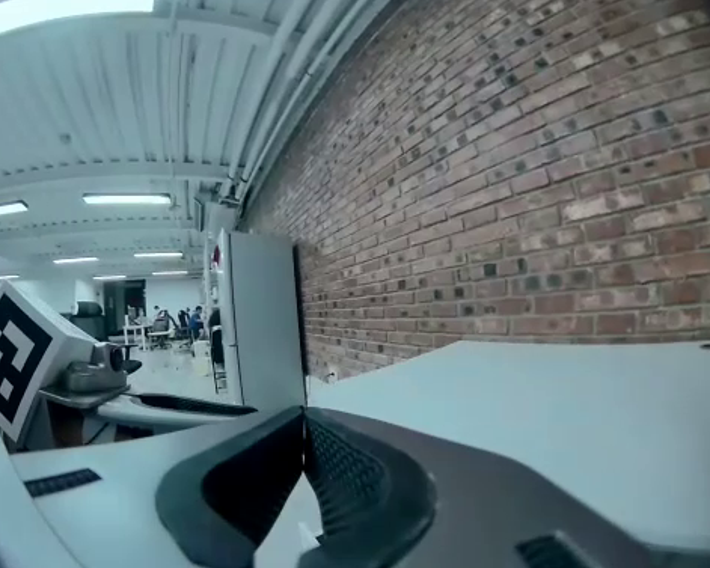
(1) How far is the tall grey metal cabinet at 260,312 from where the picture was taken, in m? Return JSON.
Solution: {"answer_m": 1.526}
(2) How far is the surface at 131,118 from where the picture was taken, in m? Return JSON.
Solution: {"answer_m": 1.286}
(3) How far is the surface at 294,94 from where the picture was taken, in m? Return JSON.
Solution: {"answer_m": 1.424}
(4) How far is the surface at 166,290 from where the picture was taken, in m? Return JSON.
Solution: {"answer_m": 3.572}
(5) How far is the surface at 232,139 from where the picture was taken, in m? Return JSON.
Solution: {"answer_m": 2.147}
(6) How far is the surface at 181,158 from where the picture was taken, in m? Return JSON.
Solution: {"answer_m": 2.144}
